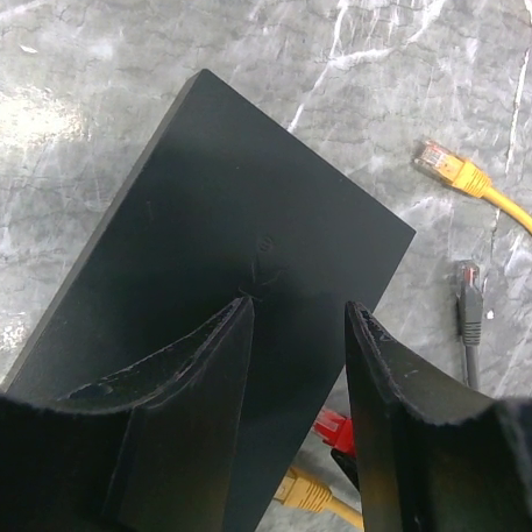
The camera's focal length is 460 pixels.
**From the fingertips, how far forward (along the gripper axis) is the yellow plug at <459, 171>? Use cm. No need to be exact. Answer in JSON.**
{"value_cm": 8}

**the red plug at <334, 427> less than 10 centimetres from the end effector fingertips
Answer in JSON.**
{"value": true}

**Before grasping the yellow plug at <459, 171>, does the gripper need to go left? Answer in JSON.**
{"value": false}

